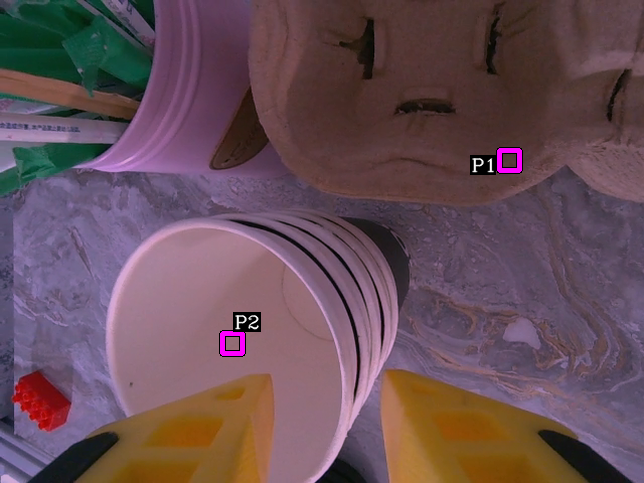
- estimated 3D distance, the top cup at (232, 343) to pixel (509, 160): 5 inches
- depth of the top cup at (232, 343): 7 inches
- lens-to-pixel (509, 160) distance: 4 inches
